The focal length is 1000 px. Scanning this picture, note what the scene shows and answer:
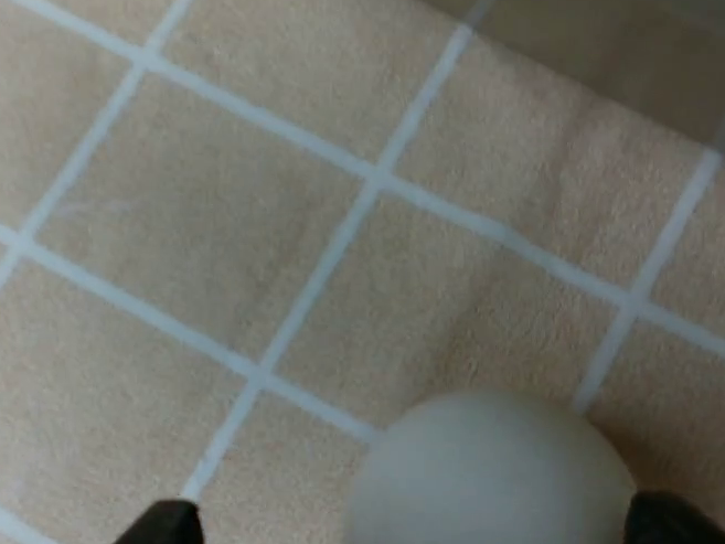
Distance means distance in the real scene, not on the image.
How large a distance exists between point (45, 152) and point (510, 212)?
0.267 feet

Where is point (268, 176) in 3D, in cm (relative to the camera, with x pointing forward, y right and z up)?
(17.3, -1.6, 1.6)

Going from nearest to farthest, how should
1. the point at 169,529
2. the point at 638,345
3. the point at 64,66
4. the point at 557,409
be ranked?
the point at 169,529
the point at 557,409
the point at 638,345
the point at 64,66

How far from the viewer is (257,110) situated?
0.580ft

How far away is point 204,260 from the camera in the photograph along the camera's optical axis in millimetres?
169

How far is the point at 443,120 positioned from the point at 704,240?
0.048m

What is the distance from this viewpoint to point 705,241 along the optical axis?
163mm

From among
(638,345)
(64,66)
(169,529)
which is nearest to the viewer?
(169,529)

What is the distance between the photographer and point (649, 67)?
0.139 meters

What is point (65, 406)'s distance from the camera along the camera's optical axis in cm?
16.3

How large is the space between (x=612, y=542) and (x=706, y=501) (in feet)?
0.129

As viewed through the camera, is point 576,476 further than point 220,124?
No

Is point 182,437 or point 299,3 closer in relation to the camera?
point 182,437

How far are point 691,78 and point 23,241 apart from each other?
0.111 m

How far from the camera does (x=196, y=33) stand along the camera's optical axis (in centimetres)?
18.2

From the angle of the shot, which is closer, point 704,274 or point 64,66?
point 704,274

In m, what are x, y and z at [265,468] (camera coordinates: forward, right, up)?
(0.158, -0.015, -0.031)

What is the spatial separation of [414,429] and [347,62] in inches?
2.99

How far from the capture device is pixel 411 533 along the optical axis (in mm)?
120

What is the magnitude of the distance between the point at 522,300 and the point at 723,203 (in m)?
0.037

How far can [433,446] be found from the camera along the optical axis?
0.411 feet

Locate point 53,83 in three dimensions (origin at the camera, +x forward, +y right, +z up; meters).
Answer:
(0.182, -0.055, 0.034)

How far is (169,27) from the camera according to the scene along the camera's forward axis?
183 mm
